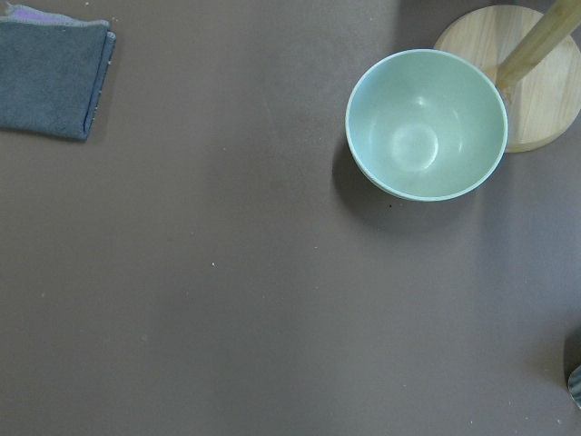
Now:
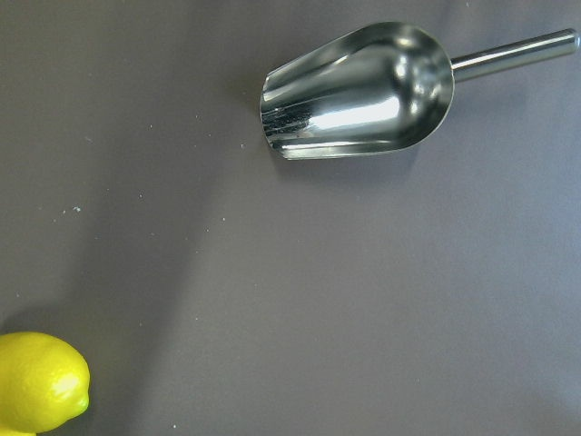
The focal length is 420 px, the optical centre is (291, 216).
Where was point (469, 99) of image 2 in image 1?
out of view
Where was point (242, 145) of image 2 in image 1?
[559, 422]
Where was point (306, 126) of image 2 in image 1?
out of view
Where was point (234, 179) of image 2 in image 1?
out of view
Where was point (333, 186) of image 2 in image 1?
out of view
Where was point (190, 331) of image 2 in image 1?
out of view
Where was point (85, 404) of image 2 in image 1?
out of view
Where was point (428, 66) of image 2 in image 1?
out of view
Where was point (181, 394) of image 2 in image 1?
out of view
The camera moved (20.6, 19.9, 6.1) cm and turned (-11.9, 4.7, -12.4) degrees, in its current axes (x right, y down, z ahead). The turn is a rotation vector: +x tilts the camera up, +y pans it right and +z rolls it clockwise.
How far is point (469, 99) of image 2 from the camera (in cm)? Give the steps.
In image 1: out of view, so can't triangulate
Depth ~ 35.9 cm
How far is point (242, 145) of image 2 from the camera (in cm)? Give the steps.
In image 1: (559, 422)
Lens distortion: small
With the camera's turn undone = (559, 422) rotated by (11.9, -4.7, 12.4) degrees = (459, 359)
Disparity in x = 459 - 242 = 217 px
Pixels from centre = 459 - 291 = 168 px
Depth = (focal length * move right - pixels from centre * move ahead) / disparity = (420 * 20.6 - 168 * 6.1) / 217 = (8652 - 1024.8) / 217 = 7627.2 / 217 = 35.1 cm
